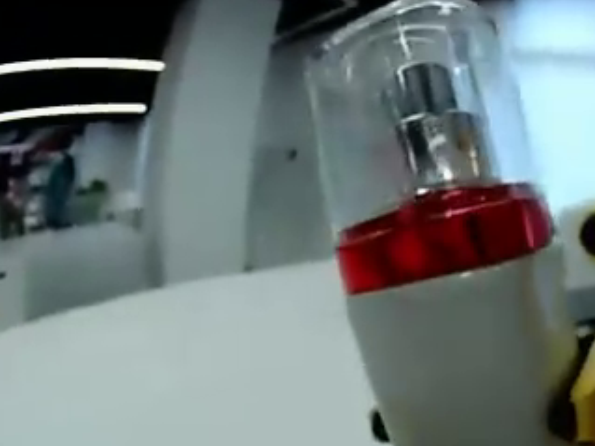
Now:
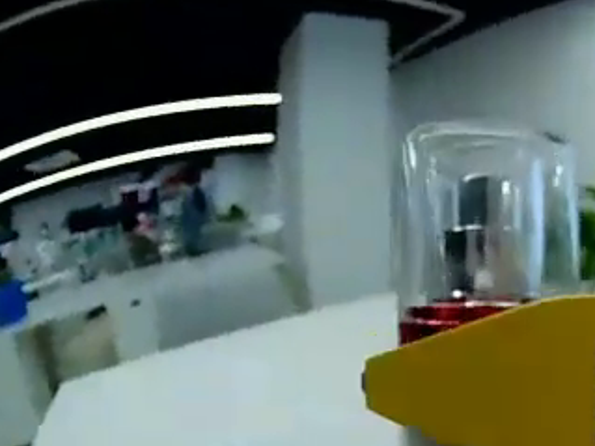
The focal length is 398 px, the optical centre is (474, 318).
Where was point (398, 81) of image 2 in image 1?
[277, 60]
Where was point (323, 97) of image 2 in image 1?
[205, 69]
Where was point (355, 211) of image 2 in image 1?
[216, 190]
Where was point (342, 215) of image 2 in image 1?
[203, 193]
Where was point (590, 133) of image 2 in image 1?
hidden
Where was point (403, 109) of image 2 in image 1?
[278, 88]
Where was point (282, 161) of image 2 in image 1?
[151, 133]
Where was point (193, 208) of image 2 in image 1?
[61, 176]
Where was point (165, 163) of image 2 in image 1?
[40, 125]
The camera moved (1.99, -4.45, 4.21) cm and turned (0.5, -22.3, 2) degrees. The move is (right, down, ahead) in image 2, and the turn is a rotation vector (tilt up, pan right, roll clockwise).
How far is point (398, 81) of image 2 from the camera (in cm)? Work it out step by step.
Match in image 1: (277, 60)
Lens distortion: too large to triangulate
Depth by eye ≈ 328.9 cm
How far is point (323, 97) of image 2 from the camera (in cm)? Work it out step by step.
Match in image 1: (205, 69)
Lens distortion: too large to triangulate
Depth by eye ≈ 229.2 cm
